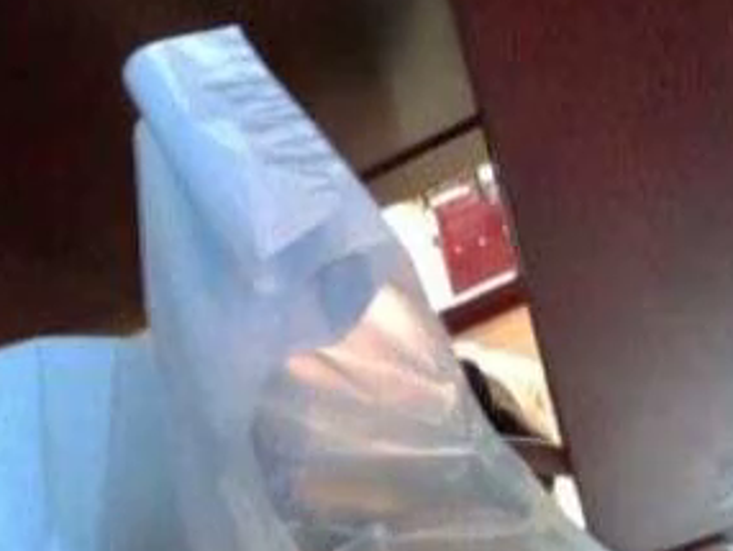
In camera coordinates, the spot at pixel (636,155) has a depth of 288mm.
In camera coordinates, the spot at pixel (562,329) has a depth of 290mm.
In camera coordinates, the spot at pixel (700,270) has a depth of 281mm.
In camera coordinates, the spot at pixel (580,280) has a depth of 289mm.
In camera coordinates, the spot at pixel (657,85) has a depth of 288mm.
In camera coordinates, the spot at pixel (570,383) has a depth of 288mm.
